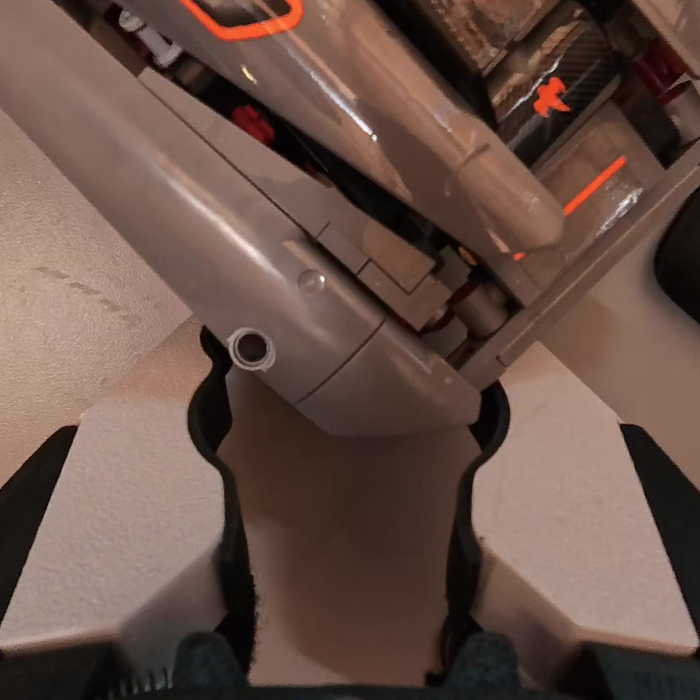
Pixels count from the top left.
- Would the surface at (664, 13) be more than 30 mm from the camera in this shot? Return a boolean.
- true
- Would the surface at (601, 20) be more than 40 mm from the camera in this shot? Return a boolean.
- true
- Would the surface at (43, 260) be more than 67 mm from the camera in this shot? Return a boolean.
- true
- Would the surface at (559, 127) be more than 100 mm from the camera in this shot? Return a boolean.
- false
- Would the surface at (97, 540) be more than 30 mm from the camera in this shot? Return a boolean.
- true
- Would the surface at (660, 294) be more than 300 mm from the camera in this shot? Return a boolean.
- false
